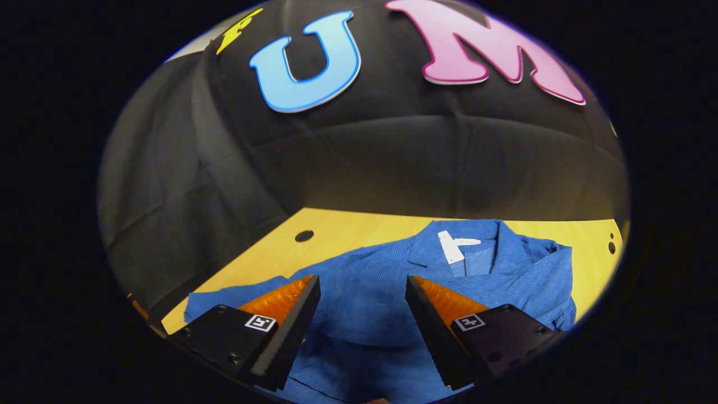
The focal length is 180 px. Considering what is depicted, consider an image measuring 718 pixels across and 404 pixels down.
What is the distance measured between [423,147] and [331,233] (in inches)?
11.98

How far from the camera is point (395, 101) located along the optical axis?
263mm

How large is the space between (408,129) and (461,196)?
0.623ft

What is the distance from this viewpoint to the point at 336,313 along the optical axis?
0.217m

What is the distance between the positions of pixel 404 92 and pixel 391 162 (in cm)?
16.3

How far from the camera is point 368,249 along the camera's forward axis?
33.8 cm

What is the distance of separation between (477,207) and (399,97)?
298mm

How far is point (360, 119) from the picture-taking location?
0.314 meters

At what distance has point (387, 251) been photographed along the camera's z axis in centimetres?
33.2

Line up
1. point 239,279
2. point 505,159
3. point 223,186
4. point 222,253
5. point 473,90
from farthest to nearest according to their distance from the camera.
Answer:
point 222,253, point 223,186, point 239,279, point 505,159, point 473,90

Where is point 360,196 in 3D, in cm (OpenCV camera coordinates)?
(0.1, -2.8, 45.3)

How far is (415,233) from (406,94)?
31.3 centimetres

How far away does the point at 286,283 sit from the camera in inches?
11.19

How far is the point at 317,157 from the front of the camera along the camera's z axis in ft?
1.378

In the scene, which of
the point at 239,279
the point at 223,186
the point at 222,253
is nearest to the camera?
the point at 239,279

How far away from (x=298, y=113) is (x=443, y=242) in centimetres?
44.5

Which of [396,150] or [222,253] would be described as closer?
[396,150]

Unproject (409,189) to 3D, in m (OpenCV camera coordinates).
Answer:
(0.107, -0.041, 0.382)

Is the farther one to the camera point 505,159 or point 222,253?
point 222,253

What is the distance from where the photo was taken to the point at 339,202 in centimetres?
50.1

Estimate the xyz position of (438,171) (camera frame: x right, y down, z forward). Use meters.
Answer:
(0.153, -0.077, 0.325)

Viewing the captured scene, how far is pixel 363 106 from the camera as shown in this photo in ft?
0.959

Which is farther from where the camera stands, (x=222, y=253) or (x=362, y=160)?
(x=222, y=253)
